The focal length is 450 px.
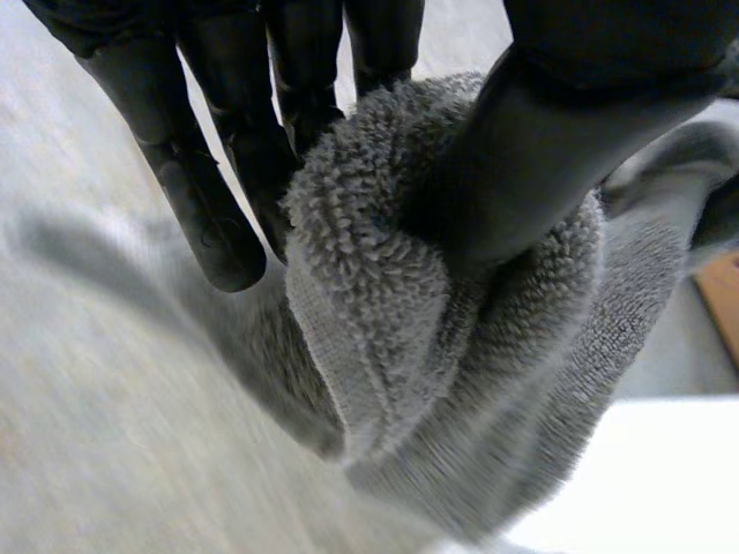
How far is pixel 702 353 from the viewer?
111.5 cm

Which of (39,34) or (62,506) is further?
(39,34)

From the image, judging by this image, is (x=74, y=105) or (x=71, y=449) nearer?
(x=71, y=449)

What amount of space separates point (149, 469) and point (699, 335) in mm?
1238

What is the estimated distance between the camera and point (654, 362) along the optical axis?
40.96 inches

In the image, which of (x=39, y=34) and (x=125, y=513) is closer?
(x=125, y=513)

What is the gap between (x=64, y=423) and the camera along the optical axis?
0.52 meters

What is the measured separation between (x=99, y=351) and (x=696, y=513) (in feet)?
2.35

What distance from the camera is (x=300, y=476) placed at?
0.63m

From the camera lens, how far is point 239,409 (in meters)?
0.61

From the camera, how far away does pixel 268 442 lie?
620 millimetres

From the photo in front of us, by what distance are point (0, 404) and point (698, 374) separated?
1.35m

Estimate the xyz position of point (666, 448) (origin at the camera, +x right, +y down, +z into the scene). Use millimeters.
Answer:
(425, 241, 645)

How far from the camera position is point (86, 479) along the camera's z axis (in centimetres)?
51.4

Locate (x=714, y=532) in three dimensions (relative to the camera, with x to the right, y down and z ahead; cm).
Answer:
(35.5, 26.1, 46.6)

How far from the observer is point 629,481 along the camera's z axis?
1.998ft

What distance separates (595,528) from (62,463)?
2.079ft

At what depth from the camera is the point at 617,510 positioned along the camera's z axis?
1.853ft

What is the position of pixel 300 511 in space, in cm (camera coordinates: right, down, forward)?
(-9.5, 31.6, 61.6)

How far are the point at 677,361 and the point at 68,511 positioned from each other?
1212 millimetres

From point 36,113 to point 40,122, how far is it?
0.02m
